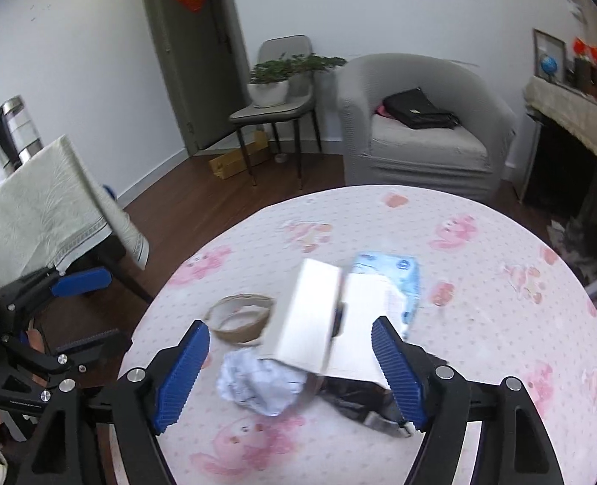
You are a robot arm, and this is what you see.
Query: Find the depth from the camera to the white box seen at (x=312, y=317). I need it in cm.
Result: Its depth is about 15.2 cm.
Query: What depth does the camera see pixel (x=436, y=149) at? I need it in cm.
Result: It's 82.2 cm away.
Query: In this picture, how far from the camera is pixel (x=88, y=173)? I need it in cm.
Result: Roughly 46.4 cm.
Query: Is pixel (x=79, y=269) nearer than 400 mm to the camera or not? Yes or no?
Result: No.
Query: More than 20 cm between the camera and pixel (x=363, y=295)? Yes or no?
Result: No.
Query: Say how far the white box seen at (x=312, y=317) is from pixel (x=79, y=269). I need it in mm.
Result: Straight line: 1316 mm.
